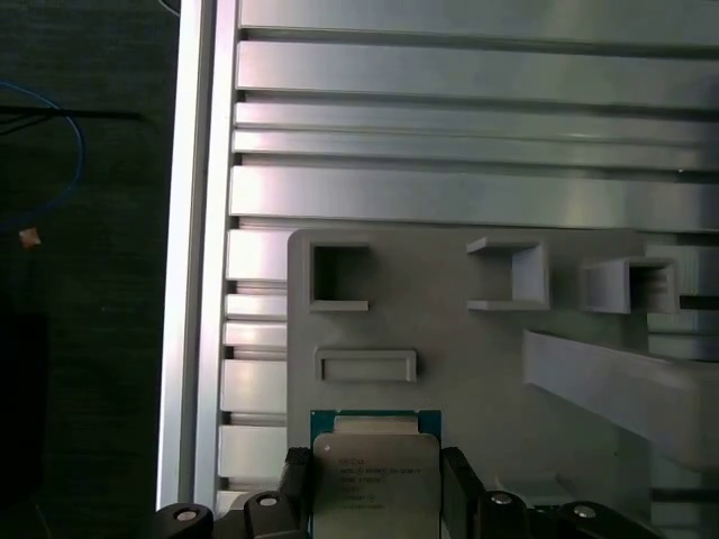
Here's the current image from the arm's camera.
Estimate how far from the lens the grey tray at (451, 348) is. Answer in cm. Just the number.
Answer:
26.5
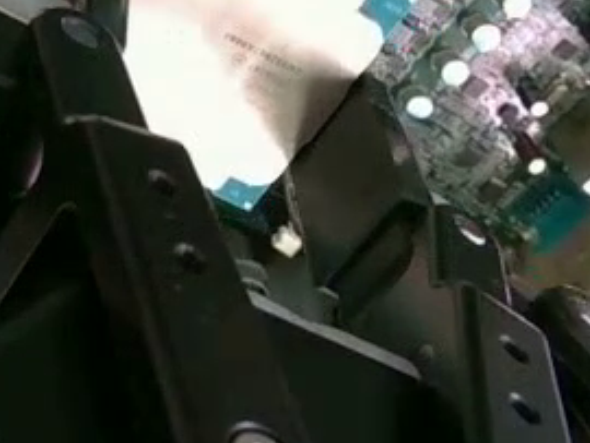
Estimate how far from the lens the cpu at (250, 57) is. Answer in cm. Just the number.
Answer:
14.6
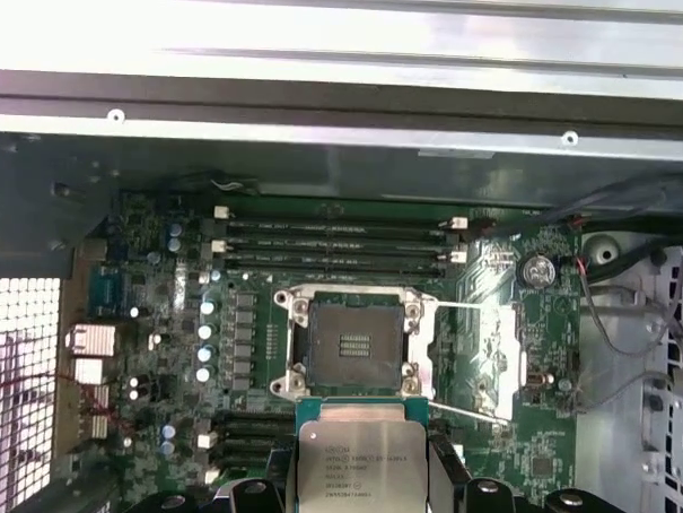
Estimate how far from the lens pixel (509, 284) is. Answer in cm. Just the number.
Answer:
28.2
